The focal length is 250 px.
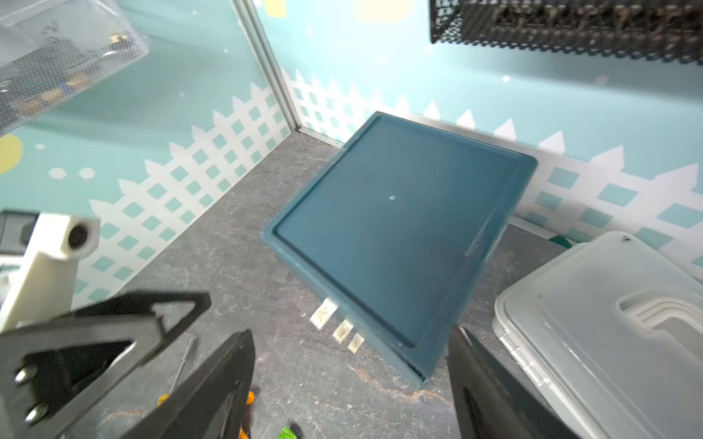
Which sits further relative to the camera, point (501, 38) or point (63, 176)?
point (63, 176)

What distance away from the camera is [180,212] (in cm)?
63.0

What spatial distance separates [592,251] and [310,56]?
1.874 ft

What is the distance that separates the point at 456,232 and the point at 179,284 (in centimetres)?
55.5

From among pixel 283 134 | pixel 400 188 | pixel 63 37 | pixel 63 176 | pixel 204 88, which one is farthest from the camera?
pixel 283 134

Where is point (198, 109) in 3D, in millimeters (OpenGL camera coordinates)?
(-342, 222, -570)

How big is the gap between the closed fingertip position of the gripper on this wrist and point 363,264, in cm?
11.7

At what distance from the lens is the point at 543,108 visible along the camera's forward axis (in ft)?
1.079

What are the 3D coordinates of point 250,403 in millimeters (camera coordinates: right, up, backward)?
(-142, -267, -368)

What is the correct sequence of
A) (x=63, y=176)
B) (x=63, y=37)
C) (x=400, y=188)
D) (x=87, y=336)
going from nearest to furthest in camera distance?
(x=87, y=336) → (x=400, y=188) → (x=63, y=37) → (x=63, y=176)

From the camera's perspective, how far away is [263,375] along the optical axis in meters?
0.386

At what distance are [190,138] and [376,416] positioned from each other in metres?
0.637

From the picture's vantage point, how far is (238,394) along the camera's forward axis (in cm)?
8.0

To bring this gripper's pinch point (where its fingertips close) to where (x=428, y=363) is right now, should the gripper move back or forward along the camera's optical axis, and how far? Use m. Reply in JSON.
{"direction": "forward", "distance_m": 0.066}

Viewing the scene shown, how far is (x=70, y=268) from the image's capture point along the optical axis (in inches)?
7.88

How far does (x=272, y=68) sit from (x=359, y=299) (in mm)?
639

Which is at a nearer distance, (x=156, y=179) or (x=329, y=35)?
(x=329, y=35)

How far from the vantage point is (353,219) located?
0.785ft

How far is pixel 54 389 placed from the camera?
14.5cm

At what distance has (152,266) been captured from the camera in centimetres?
56.1

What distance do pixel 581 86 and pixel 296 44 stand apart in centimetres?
51.5

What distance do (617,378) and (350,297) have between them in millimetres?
230

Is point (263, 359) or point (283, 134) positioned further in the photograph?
point (283, 134)

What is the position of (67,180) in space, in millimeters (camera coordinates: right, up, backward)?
(-519, 55, -457)

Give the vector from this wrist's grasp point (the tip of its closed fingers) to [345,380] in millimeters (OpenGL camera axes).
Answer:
(-1, -178, -263)

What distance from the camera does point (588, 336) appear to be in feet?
0.726

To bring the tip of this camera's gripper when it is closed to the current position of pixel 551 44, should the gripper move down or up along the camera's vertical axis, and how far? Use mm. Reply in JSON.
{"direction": "up", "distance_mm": 144}
